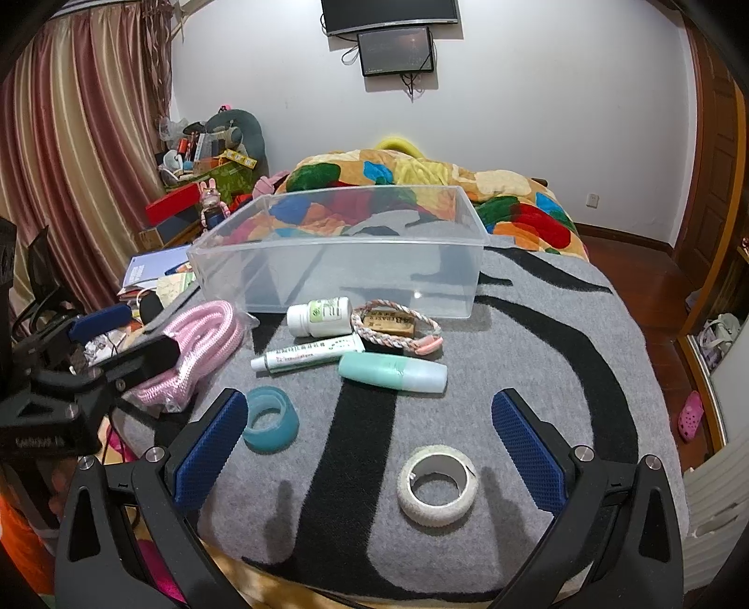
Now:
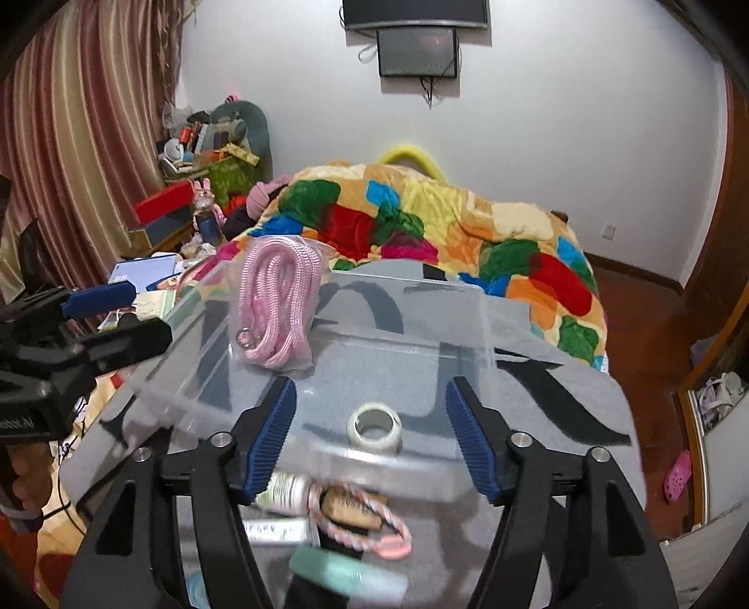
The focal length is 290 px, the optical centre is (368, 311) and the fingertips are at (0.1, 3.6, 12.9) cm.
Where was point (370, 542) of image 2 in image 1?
[407, 339]
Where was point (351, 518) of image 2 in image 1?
[388, 327]
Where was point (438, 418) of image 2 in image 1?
[445, 273]
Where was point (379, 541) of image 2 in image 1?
[414, 340]
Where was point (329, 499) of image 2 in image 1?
[369, 318]
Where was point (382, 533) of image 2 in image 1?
[416, 335]
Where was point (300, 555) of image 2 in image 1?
[347, 359]
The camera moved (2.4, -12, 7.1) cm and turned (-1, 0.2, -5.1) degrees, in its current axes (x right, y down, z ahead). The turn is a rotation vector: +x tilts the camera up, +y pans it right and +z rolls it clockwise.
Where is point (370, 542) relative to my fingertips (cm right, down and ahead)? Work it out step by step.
In image 1: (407, 339)
Lens distortion: too large to triangulate
Depth by eye ≈ 13.4 cm
Right of the camera ≈ 0.1 cm
Down from the camera ≈ 13.9 cm
From the fingertips = (right, down, depth) − fingertips = (0.1, 13.9, 13.4) − (0.1, 3.6, 12.9) = (0.0, 10.3, 0.5) cm
Between the fingers? no
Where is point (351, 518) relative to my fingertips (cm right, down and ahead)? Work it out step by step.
In image 1: (388, 327)
Lens distortion: too large to triangulate
Depth by eye ≈ 14.7 cm
Right of the camera ≈ -1.0 cm
Down from the camera ≈ 12.9 cm
From the fingertips = (right, down, depth) − fingertips = (-1.0, 12.9, 14.7) − (0.1, 3.6, 12.9) = (-1.1, 9.3, 1.8) cm
Between the fingers? no
